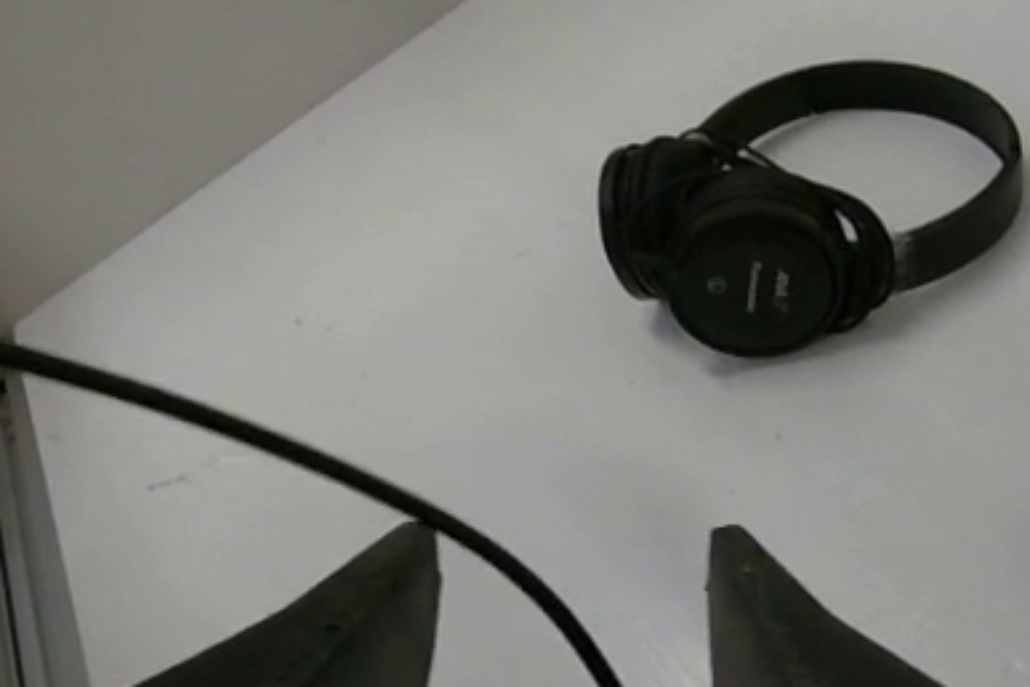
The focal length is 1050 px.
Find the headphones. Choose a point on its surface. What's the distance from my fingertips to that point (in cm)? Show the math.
Where the fingertips would meet: at (567, 547), depth ≈ 14.9 cm
Headphones: at (765, 259), depth ≈ 38.2 cm
Forward = object depth - fingertip depth = 38.2 - 14.9 = 23.3 cm
Right of the fingertips ≈ 6.3 cm
Down from the fingertips ≈ -7.5 cm
Straight-line distance = sqrt(forward^2 + right^2 + down^2) = sqrt(23.3^2 + 6.3^2 + (-7.5)^2) = 25.3 cm
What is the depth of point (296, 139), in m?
0.70
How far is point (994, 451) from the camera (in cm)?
35.0
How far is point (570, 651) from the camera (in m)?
0.37
